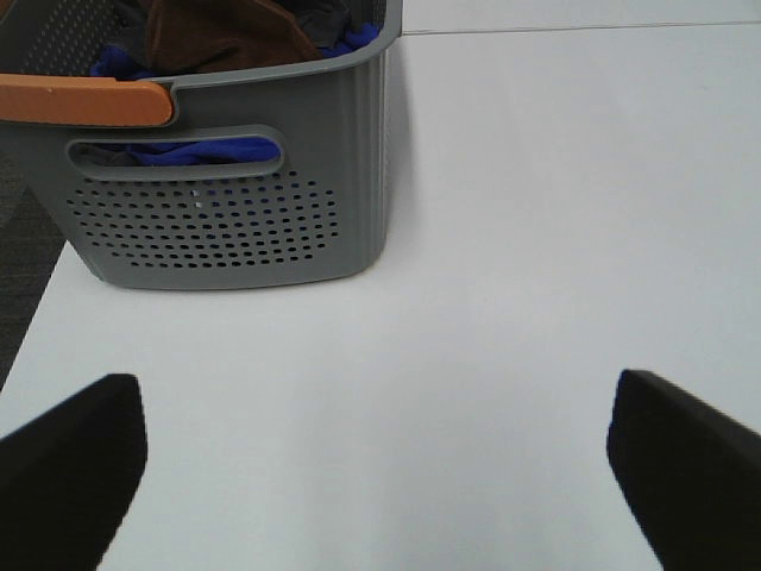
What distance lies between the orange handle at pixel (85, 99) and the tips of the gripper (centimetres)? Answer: around 24.8 centimetres
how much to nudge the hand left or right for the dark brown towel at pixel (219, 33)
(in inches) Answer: 4.9 inches left
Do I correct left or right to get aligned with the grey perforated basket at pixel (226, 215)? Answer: left
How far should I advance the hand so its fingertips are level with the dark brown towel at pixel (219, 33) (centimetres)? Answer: around 41.8 centimetres
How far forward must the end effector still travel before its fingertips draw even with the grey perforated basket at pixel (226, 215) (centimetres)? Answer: around 26.3 centimetres
